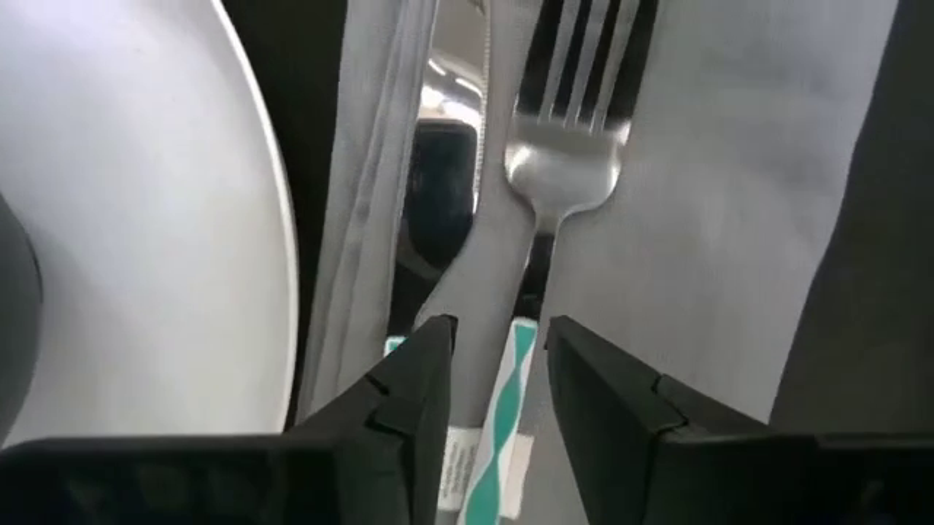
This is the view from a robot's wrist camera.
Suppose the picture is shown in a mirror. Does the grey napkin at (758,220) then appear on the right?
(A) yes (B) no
B

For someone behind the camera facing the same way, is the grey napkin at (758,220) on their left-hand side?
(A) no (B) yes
A

